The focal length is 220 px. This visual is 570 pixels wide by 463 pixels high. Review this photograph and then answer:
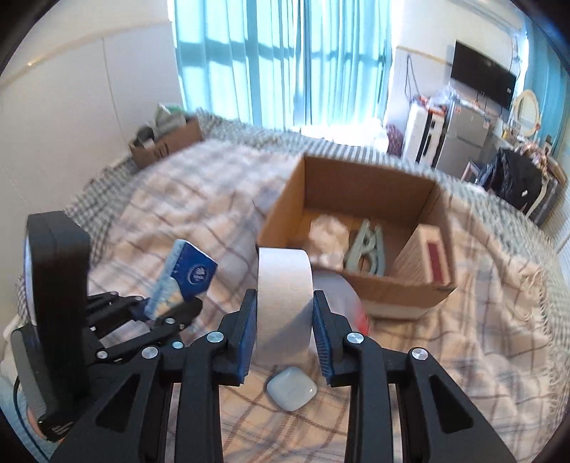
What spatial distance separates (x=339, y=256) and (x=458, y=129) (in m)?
1.896

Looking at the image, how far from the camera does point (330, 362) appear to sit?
68 mm

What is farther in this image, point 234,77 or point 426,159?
point 426,159

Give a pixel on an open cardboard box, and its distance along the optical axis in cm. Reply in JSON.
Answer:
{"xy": [360, 185], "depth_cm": 32.9}

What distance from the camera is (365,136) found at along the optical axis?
147.5 cm

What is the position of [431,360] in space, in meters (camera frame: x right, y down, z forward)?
(0.052, 0.042, 0.055)

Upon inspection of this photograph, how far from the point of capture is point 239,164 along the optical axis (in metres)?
0.487

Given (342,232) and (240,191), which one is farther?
(240,191)

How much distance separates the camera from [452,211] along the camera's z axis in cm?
33.7

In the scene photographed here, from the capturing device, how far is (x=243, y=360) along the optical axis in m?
0.071

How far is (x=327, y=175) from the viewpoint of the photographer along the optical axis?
1.098ft

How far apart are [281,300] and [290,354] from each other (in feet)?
0.110

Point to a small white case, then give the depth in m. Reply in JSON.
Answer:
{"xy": [292, 390], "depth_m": 0.204}

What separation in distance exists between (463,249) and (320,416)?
1.141 feet

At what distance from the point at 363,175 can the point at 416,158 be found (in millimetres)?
1750

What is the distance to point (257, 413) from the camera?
188 millimetres

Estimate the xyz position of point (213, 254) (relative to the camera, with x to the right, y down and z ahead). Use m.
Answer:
(-0.097, 0.021, 0.292)

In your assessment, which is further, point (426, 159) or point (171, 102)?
point (426, 159)

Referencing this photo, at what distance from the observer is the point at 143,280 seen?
0.249m

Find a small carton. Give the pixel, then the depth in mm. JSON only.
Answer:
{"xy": [428, 256], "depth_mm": 195}
